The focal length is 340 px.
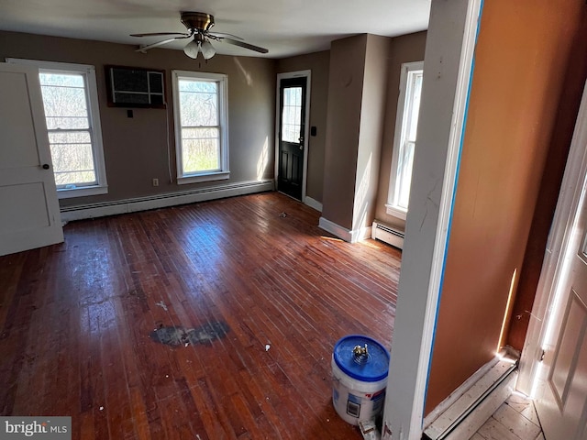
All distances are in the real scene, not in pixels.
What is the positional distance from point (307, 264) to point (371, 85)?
2.10 metres

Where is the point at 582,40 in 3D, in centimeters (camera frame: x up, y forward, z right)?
(83, 156, 133)

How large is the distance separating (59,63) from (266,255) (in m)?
3.42

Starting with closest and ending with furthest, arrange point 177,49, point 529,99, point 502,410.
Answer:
point 529,99 < point 502,410 < point 177,49

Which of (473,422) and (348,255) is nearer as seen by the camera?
(473,422)

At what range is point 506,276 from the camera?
1.80m

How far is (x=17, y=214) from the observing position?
3.58 m

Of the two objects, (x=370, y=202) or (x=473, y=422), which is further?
(x=370, y=202)

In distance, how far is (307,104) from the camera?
5207 millimetres

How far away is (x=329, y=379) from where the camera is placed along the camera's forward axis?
82.0 inches

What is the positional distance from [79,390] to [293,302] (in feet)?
5.16

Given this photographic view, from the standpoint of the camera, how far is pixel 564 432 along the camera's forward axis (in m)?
1.49

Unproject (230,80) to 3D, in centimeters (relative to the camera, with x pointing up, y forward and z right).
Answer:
(226, 547, -101)

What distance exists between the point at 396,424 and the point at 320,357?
78 cm

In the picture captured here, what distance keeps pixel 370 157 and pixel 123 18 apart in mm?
2889

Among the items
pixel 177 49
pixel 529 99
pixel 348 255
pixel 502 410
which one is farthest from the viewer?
pixel 177 49

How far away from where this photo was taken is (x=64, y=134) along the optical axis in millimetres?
4355

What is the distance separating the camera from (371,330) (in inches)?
101

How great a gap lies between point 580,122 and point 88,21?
160 inches

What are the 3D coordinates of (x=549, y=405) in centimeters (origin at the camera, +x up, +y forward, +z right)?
(-93, 170, 128)

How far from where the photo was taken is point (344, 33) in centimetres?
363

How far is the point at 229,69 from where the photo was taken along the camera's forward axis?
540cm

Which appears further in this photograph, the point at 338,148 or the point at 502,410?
the point at 338,148
